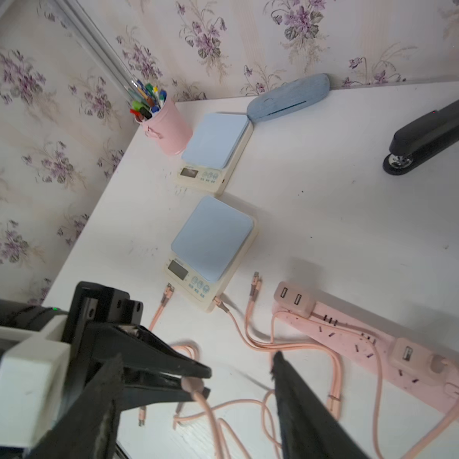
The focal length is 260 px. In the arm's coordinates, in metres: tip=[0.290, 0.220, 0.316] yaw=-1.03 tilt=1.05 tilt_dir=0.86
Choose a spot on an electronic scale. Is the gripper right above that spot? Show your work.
Electronic scale: at (210, 244)
Where the gripper would land: (309, 381)
Error right in the picture ≈ -0.120 m
Error up in the picture ≈ 0.196 m
Picture right, in the arm's axes = (cos(yaw), sin(yaw)) = (cos(-1.03), sin(-1.03)) = (0.515, -0.857)
Picture up, in the arm's axes = (-sin(yaw), cos(yaw)) = (0.857, 0.515)
Move = error right * picture right + error up * picture up = -0.120 * (0.515, -0.857) + 0.196 * (0.857, 0.515) = (0.106, 0.204) m
New position = tip + move = (0.290, 0.220) + (0.106, 0.204) = (0.396, 0.424) m
Length of the move = sqrt(0.106^2 + 0.204^2) = 0.230 m
Lined up (within 0.02 m)? 0.230 >= 0.02, so no
